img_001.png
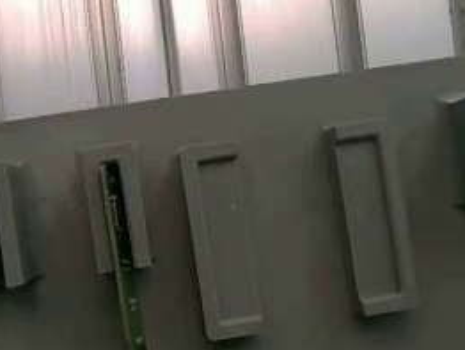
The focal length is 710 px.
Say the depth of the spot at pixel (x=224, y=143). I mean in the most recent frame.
Approximately 0.213 m.
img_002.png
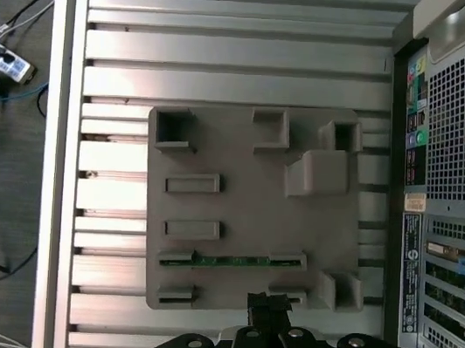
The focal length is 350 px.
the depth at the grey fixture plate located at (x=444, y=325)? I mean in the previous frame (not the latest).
0.229 m or so.
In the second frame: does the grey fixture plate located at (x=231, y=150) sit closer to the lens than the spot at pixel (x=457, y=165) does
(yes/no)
No.
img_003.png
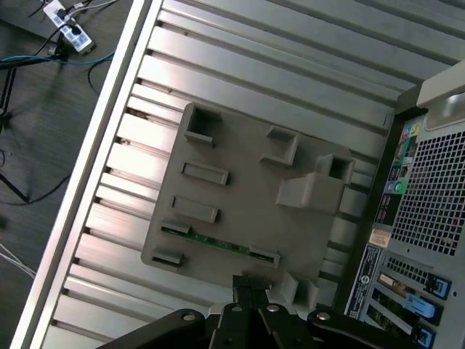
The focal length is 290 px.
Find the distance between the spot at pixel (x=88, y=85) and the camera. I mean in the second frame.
The spot at pixel (x=88, y=85) sits about 0.371 m away.
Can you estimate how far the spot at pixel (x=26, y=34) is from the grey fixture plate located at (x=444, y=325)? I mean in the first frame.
Somewhere around 0.163 m.
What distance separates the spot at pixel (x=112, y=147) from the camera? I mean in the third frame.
I'd say 0.360 m.
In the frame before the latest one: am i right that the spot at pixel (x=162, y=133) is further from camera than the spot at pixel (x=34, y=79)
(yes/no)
No.
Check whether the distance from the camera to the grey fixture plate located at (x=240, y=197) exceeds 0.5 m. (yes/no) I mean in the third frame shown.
No.
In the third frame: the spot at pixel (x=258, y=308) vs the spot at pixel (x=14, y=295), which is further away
The more distant is the spot at pixel (x=14, y=295).
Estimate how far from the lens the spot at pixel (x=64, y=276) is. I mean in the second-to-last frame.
It's roughly 0.360 m from the lens.
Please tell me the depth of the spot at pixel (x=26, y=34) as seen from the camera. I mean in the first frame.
0.223 m, roughly.
